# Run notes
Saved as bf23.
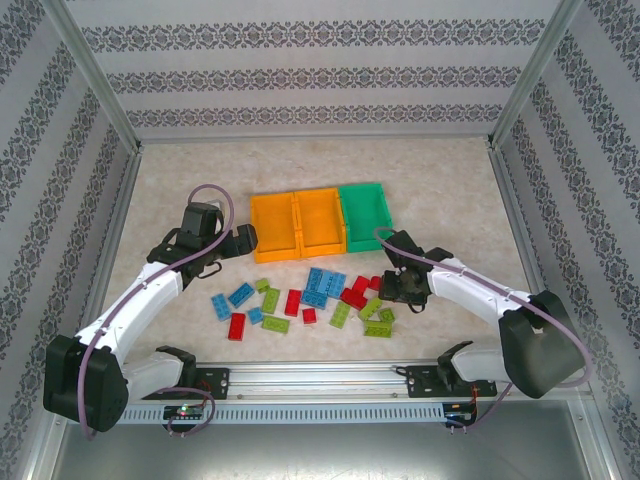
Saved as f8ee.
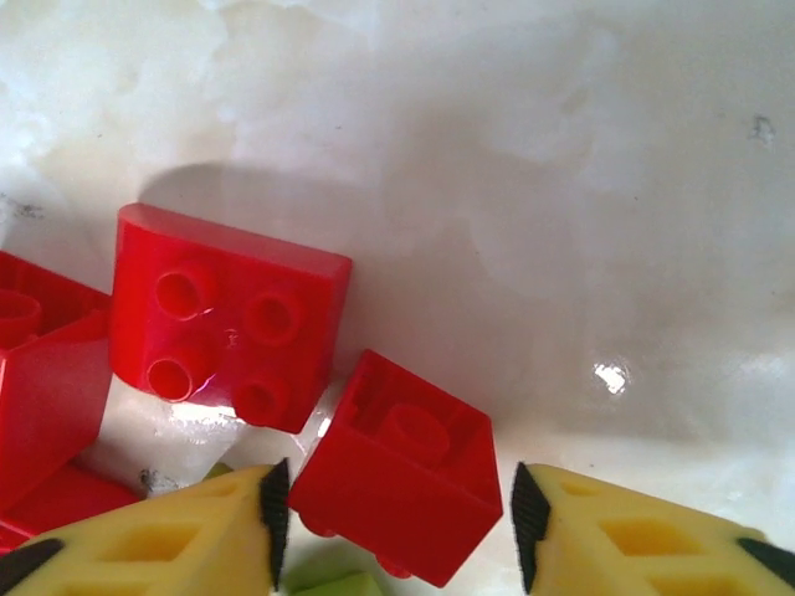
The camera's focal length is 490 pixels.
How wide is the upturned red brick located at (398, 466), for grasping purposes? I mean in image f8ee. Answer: 33 mm
